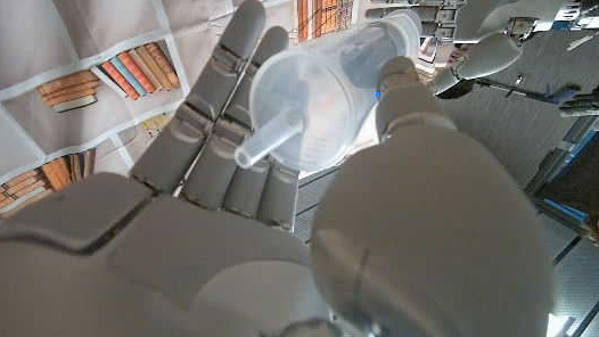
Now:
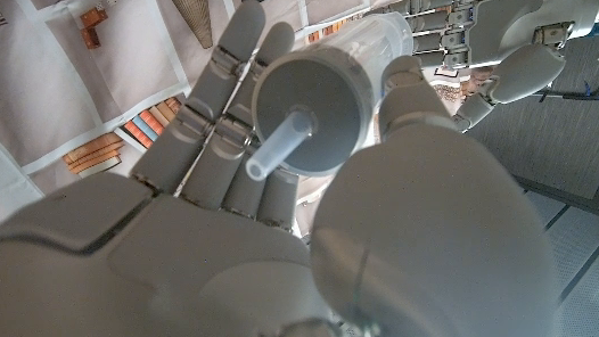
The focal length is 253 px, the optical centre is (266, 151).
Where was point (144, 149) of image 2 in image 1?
[121, 91]
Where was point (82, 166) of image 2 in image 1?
[57, 100]
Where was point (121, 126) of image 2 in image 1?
[98, 66]
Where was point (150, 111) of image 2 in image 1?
[129, 53]
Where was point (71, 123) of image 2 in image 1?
[45, 54]
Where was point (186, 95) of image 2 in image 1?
[167, 42]
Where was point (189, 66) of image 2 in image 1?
[173, 12]
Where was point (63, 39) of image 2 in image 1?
out of view
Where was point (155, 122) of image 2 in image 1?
[134, 65]
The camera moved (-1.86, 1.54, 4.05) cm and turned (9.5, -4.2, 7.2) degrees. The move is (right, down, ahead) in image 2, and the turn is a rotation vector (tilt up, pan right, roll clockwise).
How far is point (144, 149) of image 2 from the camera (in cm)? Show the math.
In image 1: (121, 91)
Lens distortion: small
Without the rotation = (121, 91) rotated by (-9.5, 4.2, -7.2) degrees = (144, 152)
Parallax in y = 152 - 149 = 3 px, too small to triangulate
Depth ~ 57.4 cm
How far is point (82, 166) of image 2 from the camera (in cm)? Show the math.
In image 1: (57, 100)
Lens distortion: small
Without the rotation = (57, 100) rotated by (-9.5, 4.2, -7.2) degrees = (87, 168)
Parallax in x = 87 - 82 = 5 px, too small to triangulate
Depth ~ 54.2 cm
